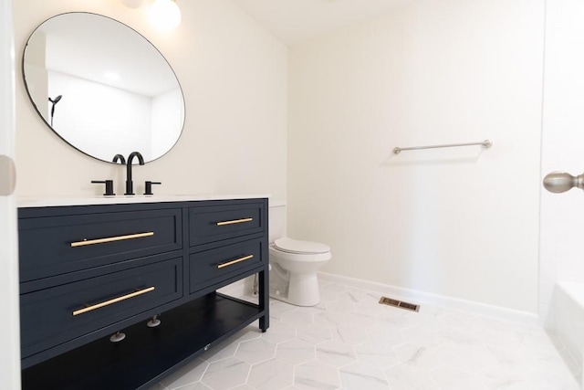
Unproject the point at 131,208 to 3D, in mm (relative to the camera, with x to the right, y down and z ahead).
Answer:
(-582, 50, 933)

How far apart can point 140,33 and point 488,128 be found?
2.18 metres

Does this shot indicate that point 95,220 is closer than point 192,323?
Yes

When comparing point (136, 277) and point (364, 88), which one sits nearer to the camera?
point (136, 277)

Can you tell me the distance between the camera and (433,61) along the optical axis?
187cm

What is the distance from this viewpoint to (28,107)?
1.05 metres

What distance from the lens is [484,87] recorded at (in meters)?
1.71

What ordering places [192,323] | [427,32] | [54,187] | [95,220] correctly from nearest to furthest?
1. [95,220]
2. [54,187]
3. [192,323]
4. [427,32]

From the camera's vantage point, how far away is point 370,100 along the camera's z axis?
213cm

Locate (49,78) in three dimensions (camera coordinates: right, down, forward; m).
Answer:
(-1.04, -0.50, 1.10)

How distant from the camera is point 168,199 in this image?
3.39 feet

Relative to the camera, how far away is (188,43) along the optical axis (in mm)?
1631

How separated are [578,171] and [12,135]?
2290mm

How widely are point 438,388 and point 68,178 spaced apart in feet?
6.10

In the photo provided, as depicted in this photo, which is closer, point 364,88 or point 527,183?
point 527,183

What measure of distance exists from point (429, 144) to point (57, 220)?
2102 mm

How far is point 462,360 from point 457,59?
1862 millimetres

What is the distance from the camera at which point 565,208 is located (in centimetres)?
151

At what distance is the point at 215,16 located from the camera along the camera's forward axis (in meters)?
1.80

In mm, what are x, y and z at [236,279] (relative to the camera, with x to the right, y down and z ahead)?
(-291, 447, 1352)

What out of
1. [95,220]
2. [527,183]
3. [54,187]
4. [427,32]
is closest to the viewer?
[95,220]

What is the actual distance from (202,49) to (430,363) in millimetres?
2252

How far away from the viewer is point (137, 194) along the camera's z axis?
138cm
